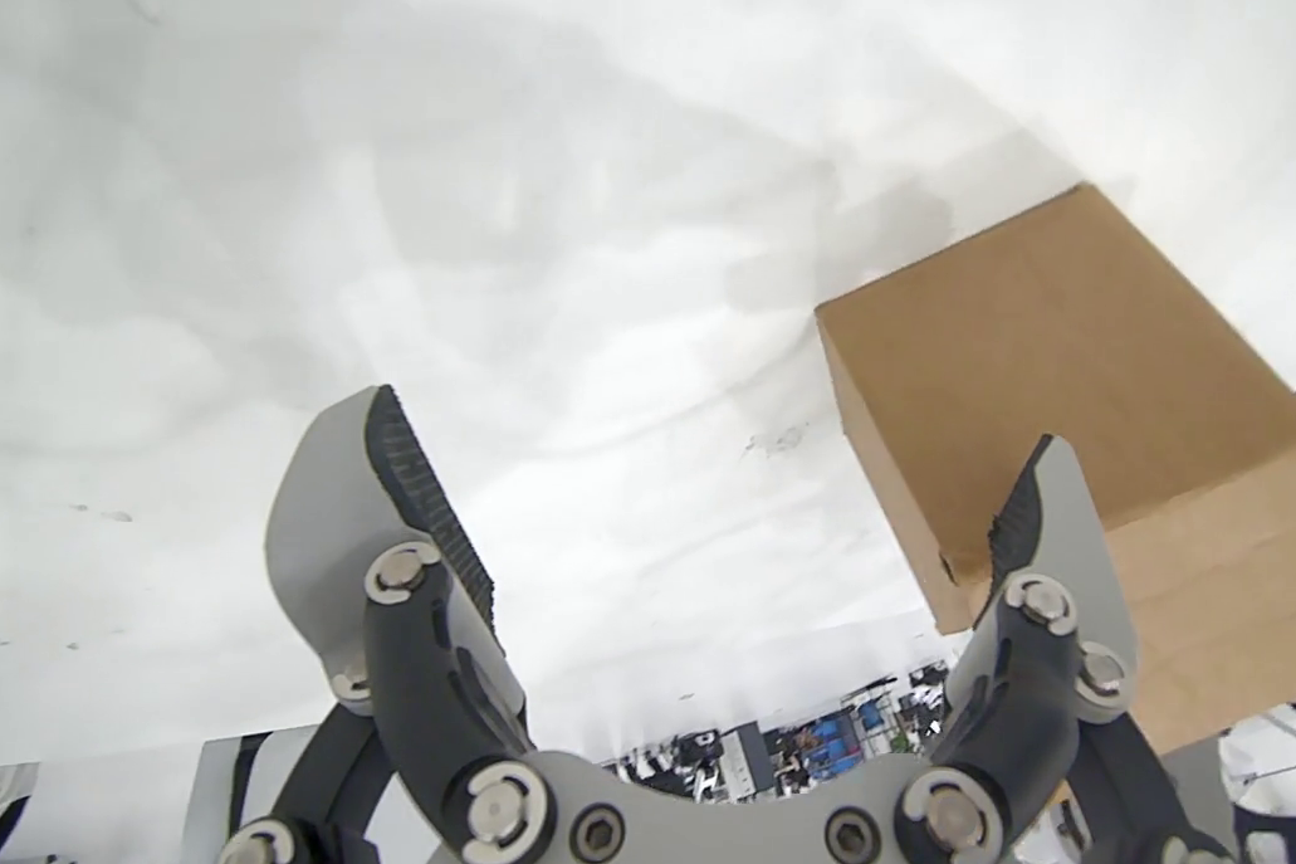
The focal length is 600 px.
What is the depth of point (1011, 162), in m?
0.14
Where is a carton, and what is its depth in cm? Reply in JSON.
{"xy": [1067, 380], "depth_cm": 13.3}
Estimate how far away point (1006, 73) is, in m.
0.12
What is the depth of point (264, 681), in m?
0.25
